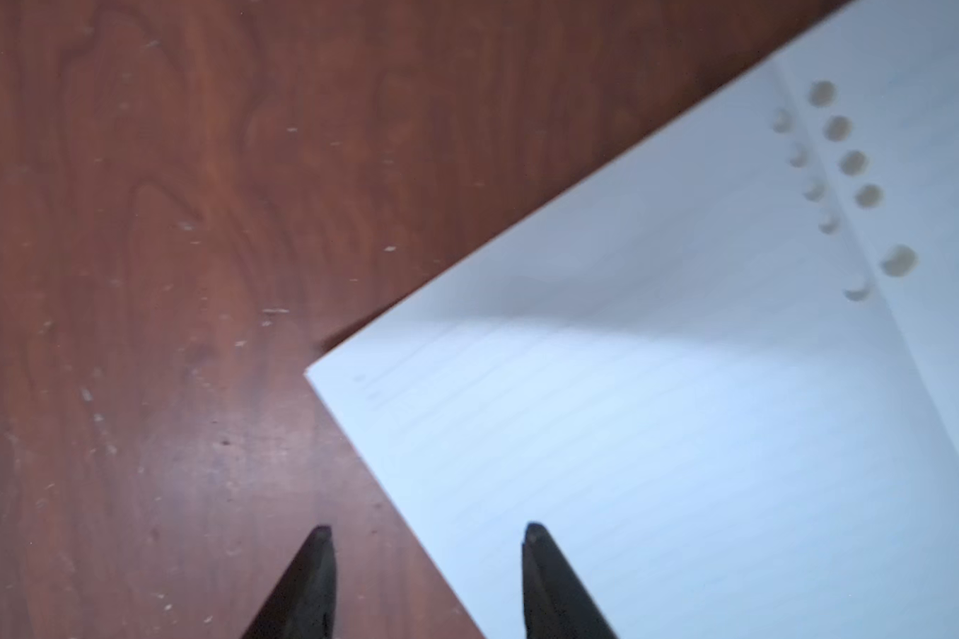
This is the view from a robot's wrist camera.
- Sighting down the gripper, is the page near <731, 456> within 4 cm of that line? Write 1 for yes and 0 for no.
- 0
- What is the forward (approach-axis) distance from the jaw tips to the page near <731, 456> (cm)?
- About 4.6 cm
